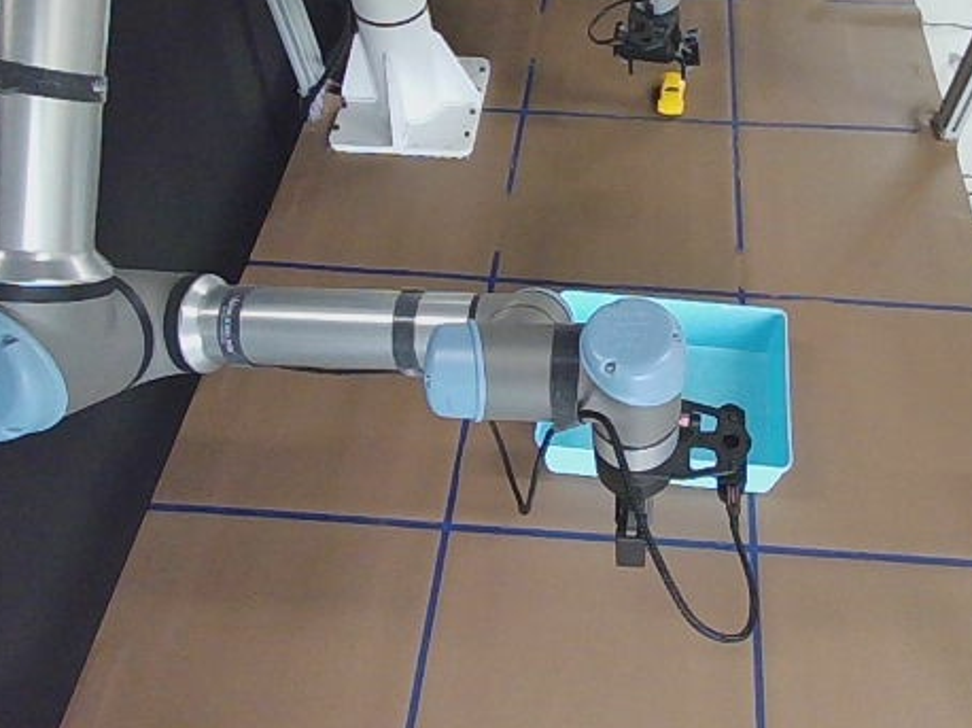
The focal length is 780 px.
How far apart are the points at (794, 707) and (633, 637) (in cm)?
19.8
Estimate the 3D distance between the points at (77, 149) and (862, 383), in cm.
98.8
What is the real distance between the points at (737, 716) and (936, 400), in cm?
52.5
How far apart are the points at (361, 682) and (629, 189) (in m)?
0.854
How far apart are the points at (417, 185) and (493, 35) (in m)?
0.446
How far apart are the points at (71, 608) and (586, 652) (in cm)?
68.8
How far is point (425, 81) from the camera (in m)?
1.394
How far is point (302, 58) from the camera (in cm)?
138.6
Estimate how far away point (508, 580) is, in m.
0.985
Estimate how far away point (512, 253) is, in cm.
128.4
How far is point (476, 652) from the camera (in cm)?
93.6
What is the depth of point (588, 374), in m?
0.565
